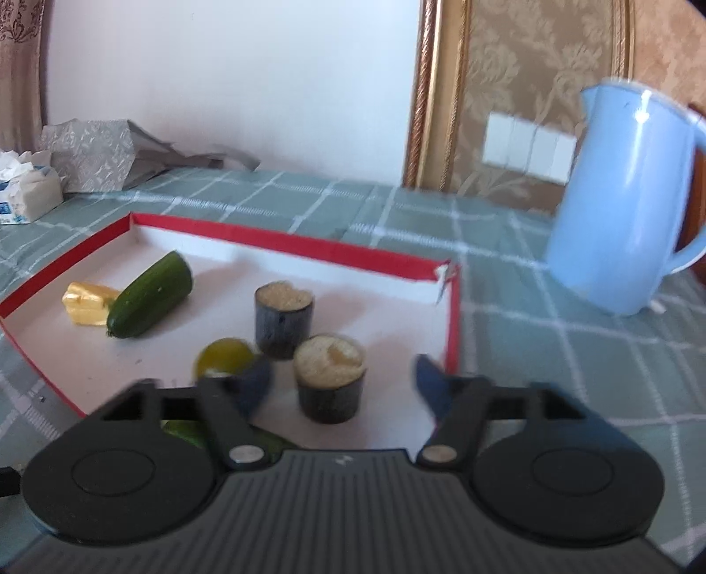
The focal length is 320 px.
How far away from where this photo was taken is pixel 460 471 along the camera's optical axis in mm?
53

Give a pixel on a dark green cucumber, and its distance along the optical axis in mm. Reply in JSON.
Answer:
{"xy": [150, 296], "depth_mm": 194}

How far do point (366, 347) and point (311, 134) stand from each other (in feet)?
1.849

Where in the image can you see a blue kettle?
[627,208]

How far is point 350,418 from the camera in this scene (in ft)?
0.532

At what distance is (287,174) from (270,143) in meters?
0.216

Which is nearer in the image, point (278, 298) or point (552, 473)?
point (552, 473)

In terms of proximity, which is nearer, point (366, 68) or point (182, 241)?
point (182, 241)

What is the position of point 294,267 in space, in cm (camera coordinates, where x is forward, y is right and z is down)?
(26.0, -3.7, -1.0)

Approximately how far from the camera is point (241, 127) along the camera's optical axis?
0.661 m

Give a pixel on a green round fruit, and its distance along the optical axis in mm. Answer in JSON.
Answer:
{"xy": [225, 358], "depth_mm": 154}

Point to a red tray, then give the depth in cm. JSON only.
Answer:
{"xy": [309, 245], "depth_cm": 25.5}

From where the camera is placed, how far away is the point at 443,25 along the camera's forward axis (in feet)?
1.301

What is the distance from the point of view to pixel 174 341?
0.643 feet

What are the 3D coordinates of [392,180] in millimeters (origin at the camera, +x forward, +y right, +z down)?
(657, 103, -206)

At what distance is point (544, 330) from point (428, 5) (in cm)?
50.5

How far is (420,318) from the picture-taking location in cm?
22.8

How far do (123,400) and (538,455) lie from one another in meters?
0.099

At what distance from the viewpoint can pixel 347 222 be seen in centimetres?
37.1

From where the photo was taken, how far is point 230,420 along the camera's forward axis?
69 mm

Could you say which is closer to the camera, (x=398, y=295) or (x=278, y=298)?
(x=278, y=298)
